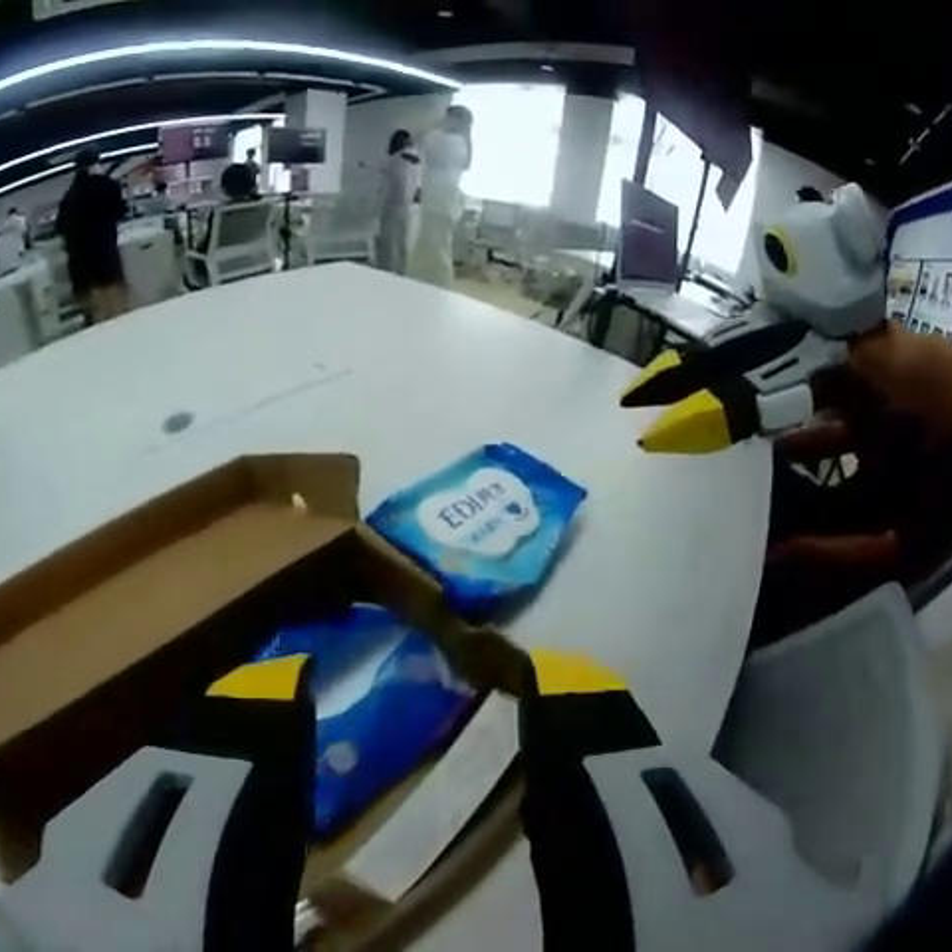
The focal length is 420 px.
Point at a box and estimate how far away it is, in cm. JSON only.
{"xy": [264, 534], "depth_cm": 25.4}
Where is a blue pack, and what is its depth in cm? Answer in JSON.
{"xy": [484, 524], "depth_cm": 30.9}
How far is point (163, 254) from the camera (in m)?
2.196
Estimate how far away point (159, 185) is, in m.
3.616
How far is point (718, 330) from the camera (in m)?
0.198
